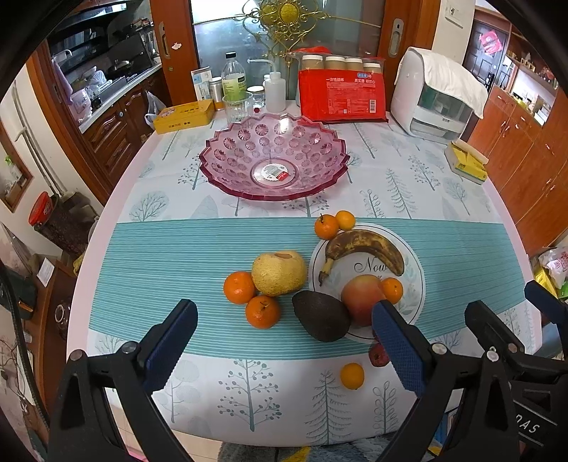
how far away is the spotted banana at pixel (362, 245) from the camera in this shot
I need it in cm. 32 cm
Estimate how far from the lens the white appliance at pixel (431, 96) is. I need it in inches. 16 in
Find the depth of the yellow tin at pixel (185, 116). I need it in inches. 20 in
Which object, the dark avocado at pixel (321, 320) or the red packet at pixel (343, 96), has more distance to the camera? the red packet
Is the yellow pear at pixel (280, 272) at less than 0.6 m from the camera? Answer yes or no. yes
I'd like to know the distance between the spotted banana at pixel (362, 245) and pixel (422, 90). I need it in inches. 20 in
